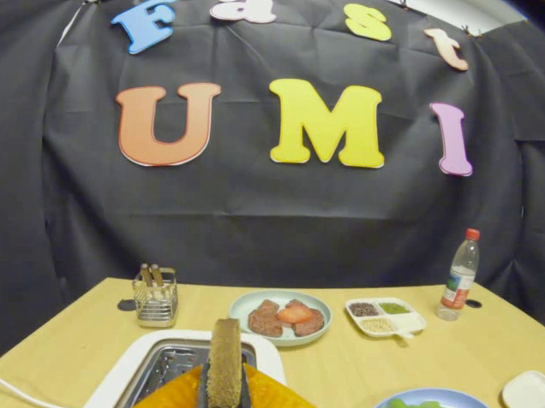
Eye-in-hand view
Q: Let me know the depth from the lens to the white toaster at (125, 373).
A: About 12.3 cm from the camera.
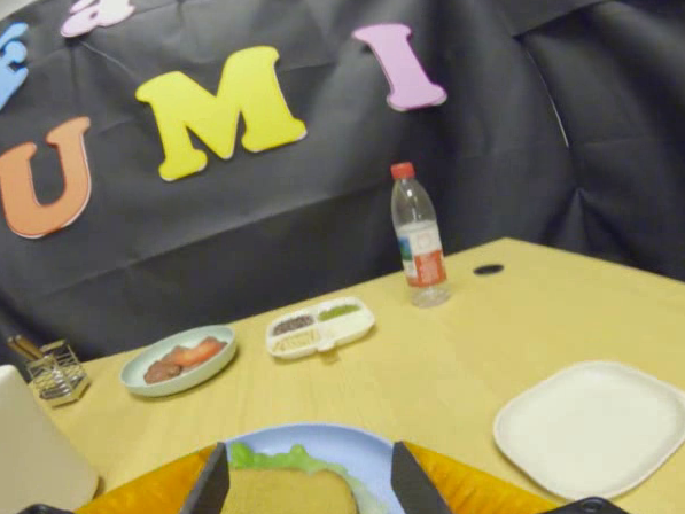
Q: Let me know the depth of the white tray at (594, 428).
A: About 19.7 cm from the camera.
